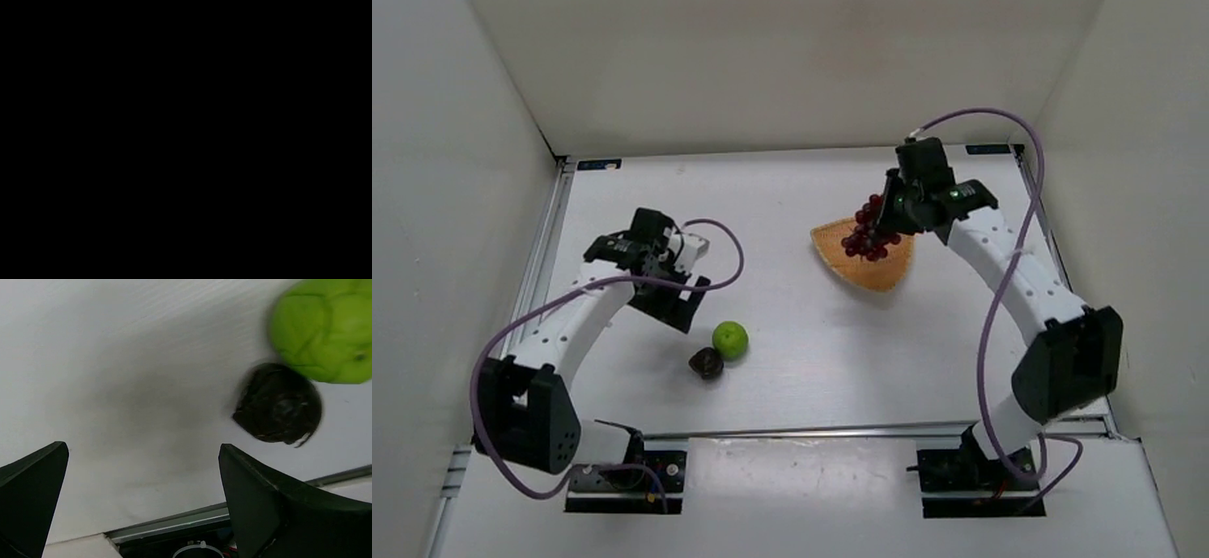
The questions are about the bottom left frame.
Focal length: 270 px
Projected onto the approach axis, the distance from the fingertips to the green fruit at [327, 324] comes to 2 in.
Projected onto the approach axis, the distance from the fingertips to the dark fruit at [276, 404] comes to 2 in.
From the hand's current position, the green fruit at [327, 324] is to the right.
To line up with the dark fruit at [276, 404], the gripper must shift right.
